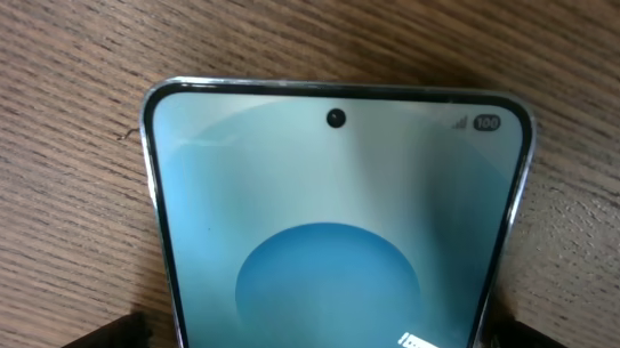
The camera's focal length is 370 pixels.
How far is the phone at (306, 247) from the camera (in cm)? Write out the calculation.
True size ~ 7.6 cm
Endpoints: (163, 242), (501, 255)
Size in the image = sqrt((501 - 163)**2 + (255 - 242)**2) = 338 px
Distance from the camera = focal length * true size / size in the image = 370 * 7.6 / 338 = 8.3 cm
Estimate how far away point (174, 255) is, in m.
0.084
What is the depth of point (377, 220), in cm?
7.9
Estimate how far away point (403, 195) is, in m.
0.077
